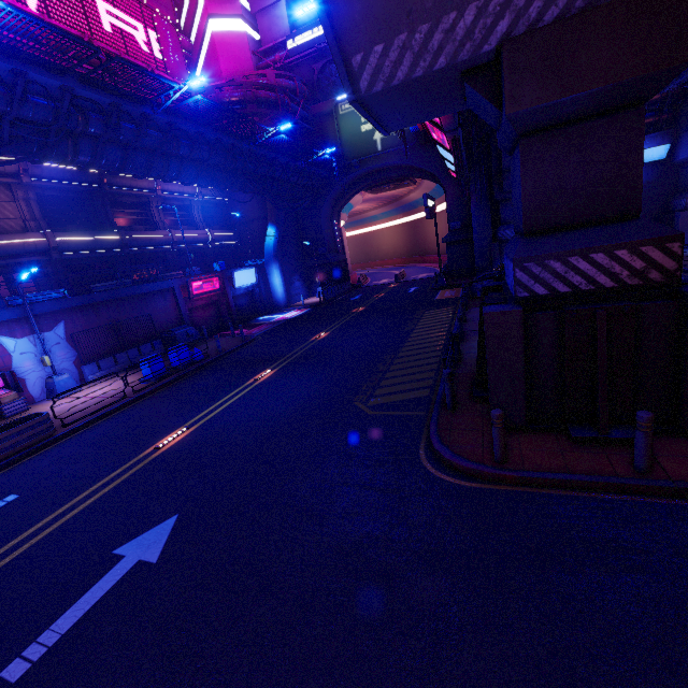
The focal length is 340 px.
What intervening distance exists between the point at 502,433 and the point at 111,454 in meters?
10.9

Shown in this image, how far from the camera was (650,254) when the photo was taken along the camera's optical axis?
6.27m

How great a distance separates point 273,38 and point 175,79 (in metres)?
11.6

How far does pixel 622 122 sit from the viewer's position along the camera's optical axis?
243 inches

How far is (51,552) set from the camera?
6.76 metres

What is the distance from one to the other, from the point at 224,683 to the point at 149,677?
1.02 m

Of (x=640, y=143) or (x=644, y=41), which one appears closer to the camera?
(x=644, y=41)

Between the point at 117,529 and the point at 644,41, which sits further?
the point at 117,529

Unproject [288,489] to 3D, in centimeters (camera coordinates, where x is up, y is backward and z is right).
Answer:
(-309, -730, -117)

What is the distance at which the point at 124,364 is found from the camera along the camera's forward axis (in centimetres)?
2053

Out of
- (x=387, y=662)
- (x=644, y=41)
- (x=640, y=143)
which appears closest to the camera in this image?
(x=387, y=662)

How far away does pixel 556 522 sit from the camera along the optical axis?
535 cm

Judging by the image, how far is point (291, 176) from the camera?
97.9 feet

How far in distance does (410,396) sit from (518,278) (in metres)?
4.82

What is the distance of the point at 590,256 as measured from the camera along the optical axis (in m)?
6.59

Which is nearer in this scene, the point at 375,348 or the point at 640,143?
the point at 640,143

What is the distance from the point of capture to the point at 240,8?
34469 mm

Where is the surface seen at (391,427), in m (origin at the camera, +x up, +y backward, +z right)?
(-2.18, -9.00, 1.25)

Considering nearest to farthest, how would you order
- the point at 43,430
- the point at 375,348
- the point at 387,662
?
the point at 387,662 < the point at 43,430 < the point at 375,348

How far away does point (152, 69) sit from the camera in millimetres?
27609

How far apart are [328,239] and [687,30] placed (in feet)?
116

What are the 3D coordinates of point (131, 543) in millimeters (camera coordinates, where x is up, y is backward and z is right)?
(-3820, -6590, -4067)

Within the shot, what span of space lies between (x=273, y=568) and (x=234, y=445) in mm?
4576
